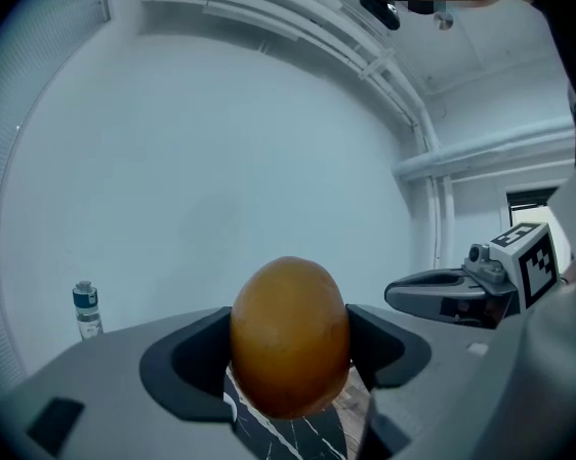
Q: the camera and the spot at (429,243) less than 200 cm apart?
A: Yep.
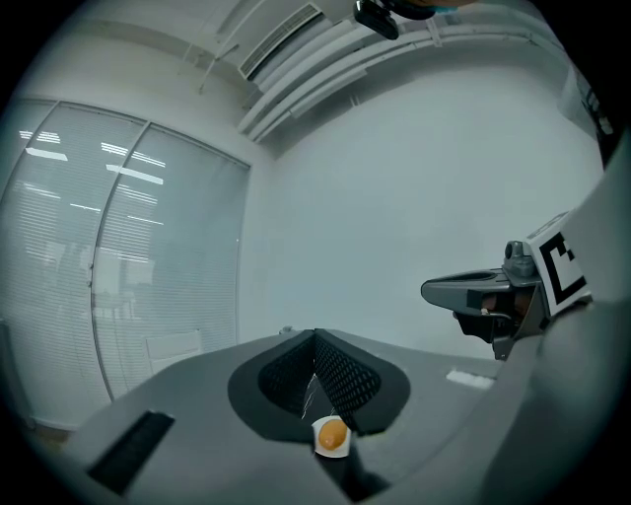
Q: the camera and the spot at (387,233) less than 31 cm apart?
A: Nope.
